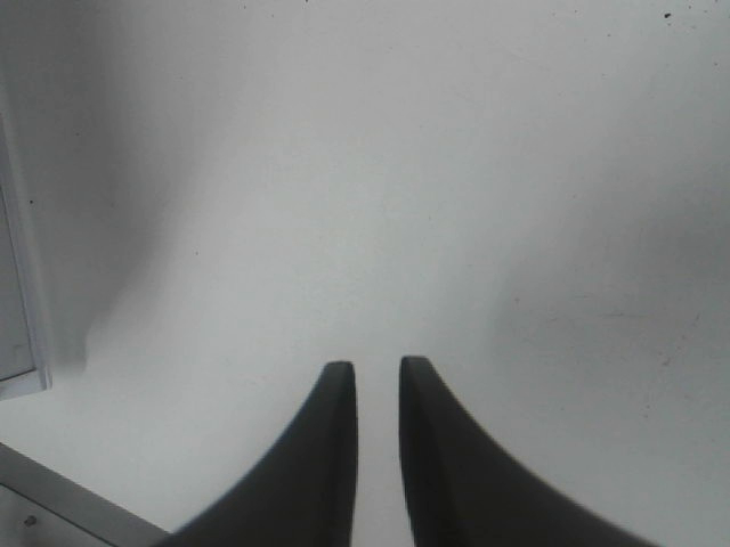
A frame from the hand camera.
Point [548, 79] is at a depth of 0.225 metres.
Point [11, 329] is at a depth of 0.251 metres.
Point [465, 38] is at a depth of 0.231 metres.
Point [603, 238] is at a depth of 0.225 metres.
